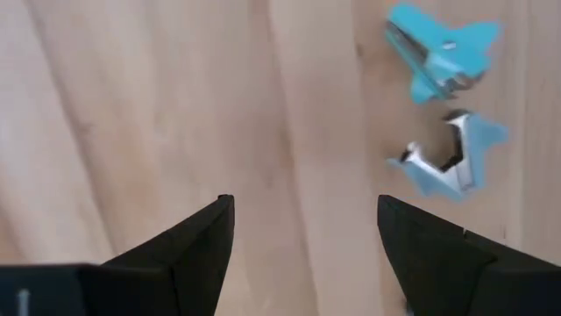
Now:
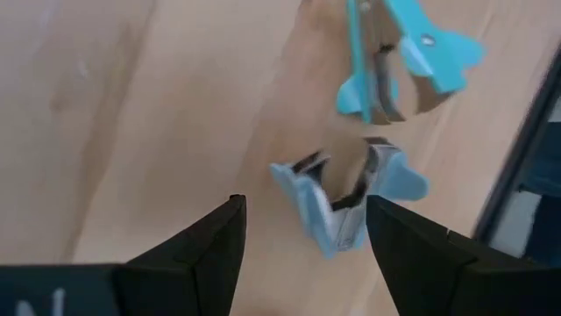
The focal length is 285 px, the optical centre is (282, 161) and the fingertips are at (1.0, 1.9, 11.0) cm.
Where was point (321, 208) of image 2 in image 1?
[432, 174]
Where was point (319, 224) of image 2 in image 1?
[437, 186]
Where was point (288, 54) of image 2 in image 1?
[364, 87]
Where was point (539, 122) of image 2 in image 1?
out of view
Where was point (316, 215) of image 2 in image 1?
[429, 181]
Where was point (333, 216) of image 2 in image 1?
[446, 175]
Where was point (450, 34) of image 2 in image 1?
[465, 28]
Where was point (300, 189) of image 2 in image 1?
[408, 170]
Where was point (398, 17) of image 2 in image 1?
[419, 40]
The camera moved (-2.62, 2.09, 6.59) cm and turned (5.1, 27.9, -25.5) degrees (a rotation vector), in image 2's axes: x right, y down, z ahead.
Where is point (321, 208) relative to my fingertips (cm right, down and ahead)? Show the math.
Same point in image 1: (432, 174)
Lens distortion: small
Corrected for the turn = (432, 174) rotated by (-5.1, -27.9, 25.5) degrees = (263, 225)
Shift in x = 263 - 321 = -58 px
Pixels from centre = 263 - 282 = -19 px
Depth = (focal length * move right - pixels from centre * move ahead) / shift = (285 * (-2.62) - (-19) * 6.59) / (-58) = (-746.7 - (-125.21)) / (-58) = -621.49 / (-58) = 10.7 cm
Right of the camera = (x - centre x) * depth / focal length = (321 - 282) * 10.7 / 285 = 1.5 cm
Down from the camera = (y - centre y) * depth / focal length = (208 - 161) * 10.7 / 285 = 1.8 cm
From the fingertips = (right, down, depth) - fingertips = (1.5, 1.8, 10.7) - (1.0, 1.9, 11.0) = (0.5, -0.1, -0.3) cm
Would closing now pinch that exact spot? yes
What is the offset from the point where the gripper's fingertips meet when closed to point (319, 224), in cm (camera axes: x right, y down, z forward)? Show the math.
Same point in image 1: (437, 186)
Lens distortion: small
Corrected for the turn = (437, 186) rotated by (-5.1, -27.9, 25.5) degrees = (262, 237)
Shift in x = 262 - 319 = -57 px
Pixels from centre = 262 - 282 = -20 px
Depth = (focal length * move right - pixels from centre * move ahead) / shift = (285 * (-2.62) - (-20) * 6.59) / (-57) = (-746.7 - (-131.8)) / (-57) = -614.9 / (-57) = 10.8 cm
Right of the camera = (x - centre x) * depth / focal length = (319 - 282) * 10.8 / 285 = 1.4 cm
Down from the camera = (y - centre y) * depth / focal length = (224 - 161) * 10.8 / 285 = 2.4 cm
From the fingertips = (right, down, depth) - fingertips = (1.4, 2.4, 10.8) - (1.0, 1.9, 11.0) = (0.4, 0.5, -0.2) cm
Would closing now pinch that exact spot? yes
